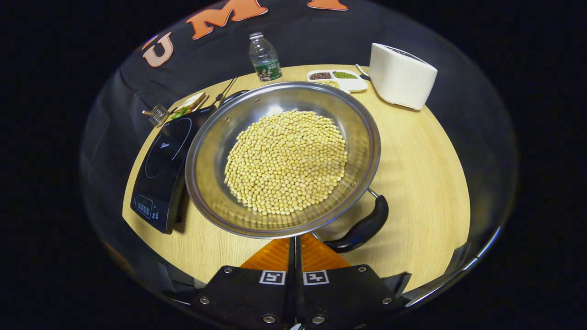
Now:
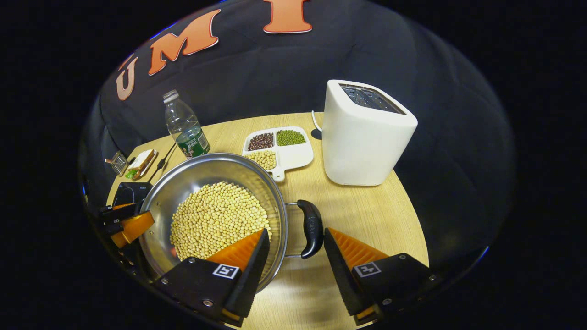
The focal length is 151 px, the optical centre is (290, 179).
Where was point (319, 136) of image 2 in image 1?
[367, 78]
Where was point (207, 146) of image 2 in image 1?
[283, 75]
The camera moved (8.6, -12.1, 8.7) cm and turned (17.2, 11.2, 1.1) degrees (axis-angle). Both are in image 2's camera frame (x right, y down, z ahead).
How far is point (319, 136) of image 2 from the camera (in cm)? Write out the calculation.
Same point in image 1: (367, 78)
Lens distortion: too large to triangulate
Estimated depth ≈ 37.6 cm
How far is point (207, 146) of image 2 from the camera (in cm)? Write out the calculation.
Same point in image 1: (283, 75)
Lens distortion: too large to triangulate
Estimated depth ≈ 28.3 cm
